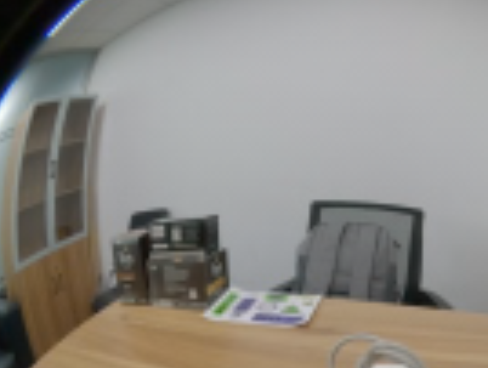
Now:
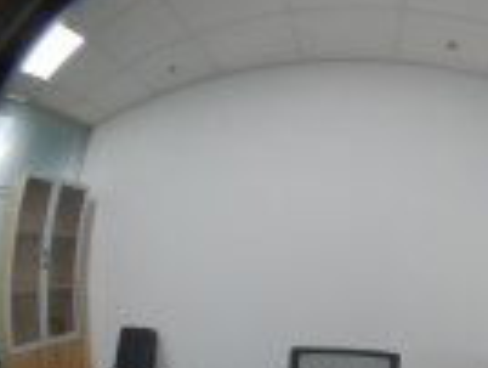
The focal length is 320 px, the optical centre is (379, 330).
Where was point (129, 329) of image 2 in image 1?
[139, 214]
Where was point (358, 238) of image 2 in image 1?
[382, 106]
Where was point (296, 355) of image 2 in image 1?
[317, 207]
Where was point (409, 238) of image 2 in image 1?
[435, 110]
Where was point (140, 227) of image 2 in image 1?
[152, 116]
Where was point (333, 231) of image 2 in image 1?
[356, 99]
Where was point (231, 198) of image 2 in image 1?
[249, 75]
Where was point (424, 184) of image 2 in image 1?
[451, 63]
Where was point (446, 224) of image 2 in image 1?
[472, 100]
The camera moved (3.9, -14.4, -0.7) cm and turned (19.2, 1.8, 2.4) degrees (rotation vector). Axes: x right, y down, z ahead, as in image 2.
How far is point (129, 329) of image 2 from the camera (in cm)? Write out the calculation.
In image 1: (139, 214)
Lens distortion: too large to triangulate
Depth ≈ 156.8 cm
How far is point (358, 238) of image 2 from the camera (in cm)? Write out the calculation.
In image 1: (382, 106)
Lens distortion: too large to triangulate
Depth ≈ 158.5 cm
